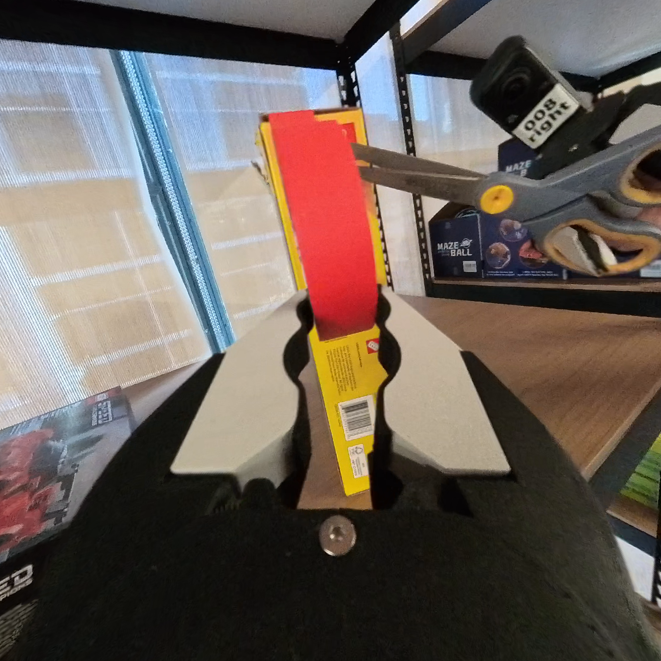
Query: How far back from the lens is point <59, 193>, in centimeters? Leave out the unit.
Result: 51.7
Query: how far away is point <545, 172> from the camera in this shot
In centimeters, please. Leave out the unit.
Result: 22.7
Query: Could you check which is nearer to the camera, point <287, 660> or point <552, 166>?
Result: point <287, 660>
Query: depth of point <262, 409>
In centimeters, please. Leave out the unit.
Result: 7.8
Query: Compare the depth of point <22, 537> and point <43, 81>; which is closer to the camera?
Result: point <22, 537>
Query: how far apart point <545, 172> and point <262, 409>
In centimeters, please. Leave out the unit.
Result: 27.5
